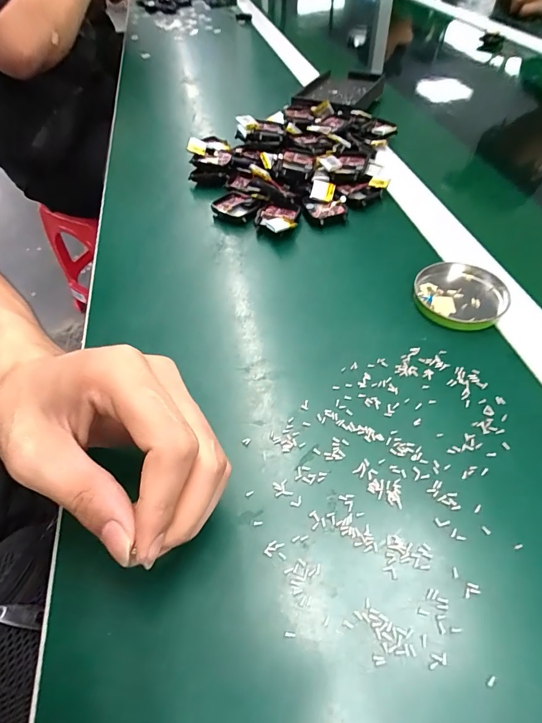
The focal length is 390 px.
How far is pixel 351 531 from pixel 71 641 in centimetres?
14.0

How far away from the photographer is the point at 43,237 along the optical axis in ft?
4.317

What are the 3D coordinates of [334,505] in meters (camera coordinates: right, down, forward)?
(0.034, 0.076, 0.206)

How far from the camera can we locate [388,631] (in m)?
0.171

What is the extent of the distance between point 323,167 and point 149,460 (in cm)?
35.6

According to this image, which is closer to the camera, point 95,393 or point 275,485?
point 95,393

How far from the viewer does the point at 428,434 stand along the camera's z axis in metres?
0.229

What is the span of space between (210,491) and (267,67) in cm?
88.6

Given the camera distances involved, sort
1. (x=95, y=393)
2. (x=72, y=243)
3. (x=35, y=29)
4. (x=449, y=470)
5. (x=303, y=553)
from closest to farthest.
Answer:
(x=95, y=393) < (x=303, y=553) < (x=449, y=470) < (x=35, y=29) < (x=72, y=243)

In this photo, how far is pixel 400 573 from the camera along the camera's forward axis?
0.608ft

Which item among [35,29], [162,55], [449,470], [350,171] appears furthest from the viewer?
[162,55]

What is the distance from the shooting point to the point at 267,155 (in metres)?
0.401

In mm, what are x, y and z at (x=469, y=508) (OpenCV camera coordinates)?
(103, 76, 202)

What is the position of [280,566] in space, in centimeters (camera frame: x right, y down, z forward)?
(0.4, 10.0, 19.0)

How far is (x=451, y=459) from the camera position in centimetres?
21.8

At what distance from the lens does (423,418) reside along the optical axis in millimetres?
236

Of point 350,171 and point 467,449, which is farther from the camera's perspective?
point 350,171

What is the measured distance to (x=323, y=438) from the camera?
23.1 cm

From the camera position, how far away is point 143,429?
0.468 ft

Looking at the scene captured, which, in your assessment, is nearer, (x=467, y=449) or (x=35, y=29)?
(x=467, y=449)

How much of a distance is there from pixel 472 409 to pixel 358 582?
0.123 m

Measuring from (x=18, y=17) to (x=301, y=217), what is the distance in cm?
61.3

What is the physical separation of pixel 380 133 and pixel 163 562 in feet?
1.577
